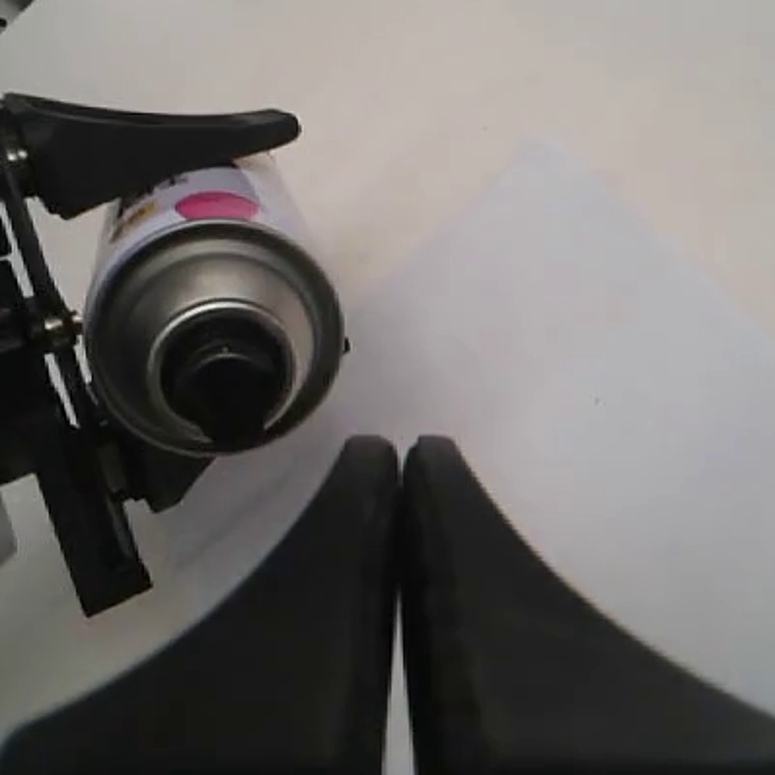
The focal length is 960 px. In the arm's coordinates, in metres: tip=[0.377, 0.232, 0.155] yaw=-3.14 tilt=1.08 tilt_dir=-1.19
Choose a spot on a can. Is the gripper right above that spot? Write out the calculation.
Can: pixel (213, 308)
Where the gripper would land: (771, 763)
Gap right in the image ≈ -0.074 m
Gap up in the image ≈ 0.083 m
Image right, in the arm's axes = (cos(yaw), sin(yaw)) = (cos(-3.14), sin(-3.14)) = (-1.000, -0.002)
Image up, in the arm's axes = (-sin(yaw), cos(yaw)) = (0.002, -1.000)
Move = gap right × image right + gap up × image up = -0.074 × (-1.000, -0.002) + 0.083 × (0.002, -1.000) = (0.074, -0.083) m
New position = tip + move = (0.377, 0.232) + (0.074, -0.083) = (0.451, 0.149) m
Distance to move = √(0.074² + (-0.083)²) = 0.111 m
Lined up (within 0.02 m)? 0.111 ≥ 0.02, so no
